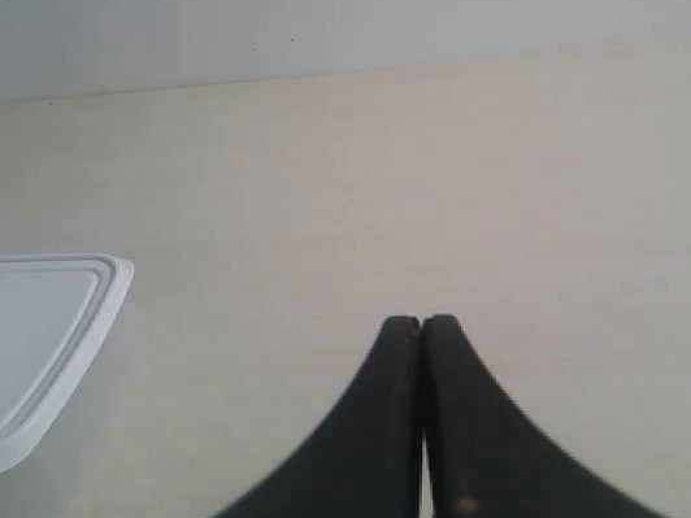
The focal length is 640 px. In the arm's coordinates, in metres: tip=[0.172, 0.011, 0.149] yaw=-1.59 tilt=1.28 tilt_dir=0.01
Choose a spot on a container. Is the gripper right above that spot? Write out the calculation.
Container: at (46, 333)
Going straight down, the gripper lands: below the picture
Offset right in the picture ≈ -0.191 m
Offset up in the picture ≈ 0.134 m
Picture right, in the arm's axes = (cos(yaw), sin(yaw)) = (cos(-1.59), sin(-1.59)) = (-0.019, -1.000)
Picture up, in the arm's axes = (-sin(yaw), cos(yaw)) = (1.000, -0.019)
Move = offset right · picture right + offset up · picture up = -0.191 · (-0.019, -1.000) + 0.134 · (1.000, -0.019) = (0.138, 0.188) m
Goal = tip + move = (0.172, 0.011) + (0.138, 0.188) = (0.310, 0.199) m
Length of the move = √(0.138² + 0.188²) = 0.233 m
Lined up (within 0.02 m)? 0.233 ≥ 0.02, so no
